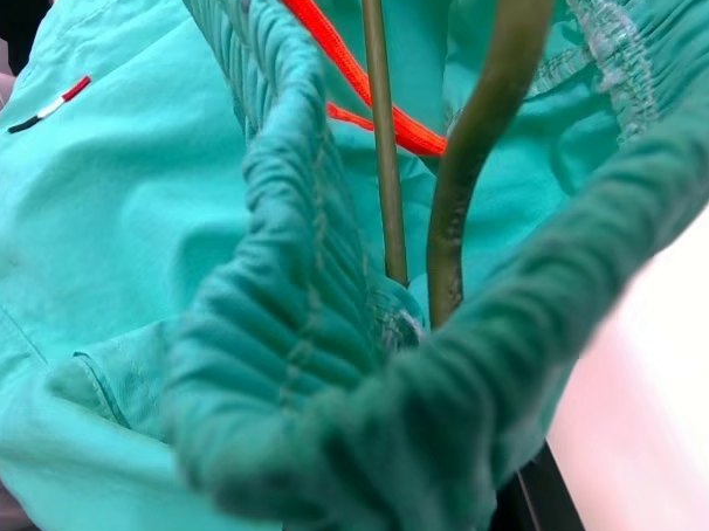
[request] Identify the one closer to the camera: the spot at (x=331, y=494) or the spot at (x=111, y=266).
[reply] the spot at (x=331, y=494)
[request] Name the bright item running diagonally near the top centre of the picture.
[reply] an orange-red cord
[request] Could you estimate how far the waistband near (x=330, y=429) is from the camera?
[reply] Around 54 mm.
[request] How distant is the waistband near (x=330, y=429) from the spot at (x=403, y=434)?
[reply] 8 mm or so.
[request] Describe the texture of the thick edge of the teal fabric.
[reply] gathered and ribbed
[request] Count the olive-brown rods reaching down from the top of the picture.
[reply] two
